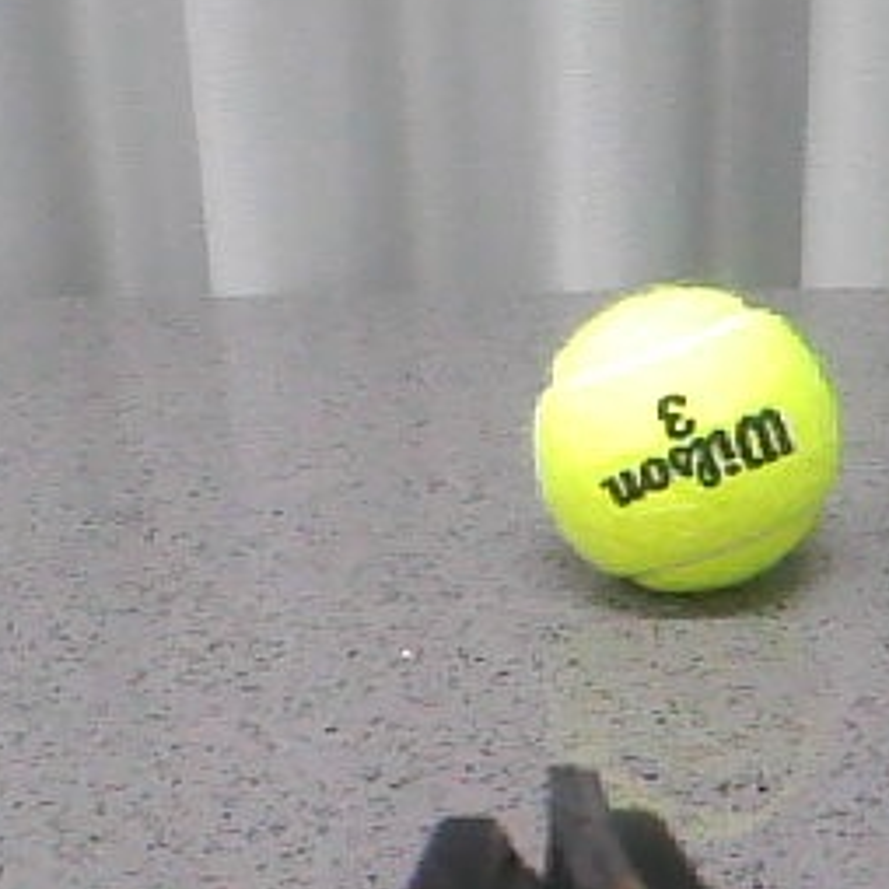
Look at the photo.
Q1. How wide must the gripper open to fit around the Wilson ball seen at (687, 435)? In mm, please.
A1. 70 mm

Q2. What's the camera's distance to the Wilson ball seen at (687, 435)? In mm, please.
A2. 374 mm

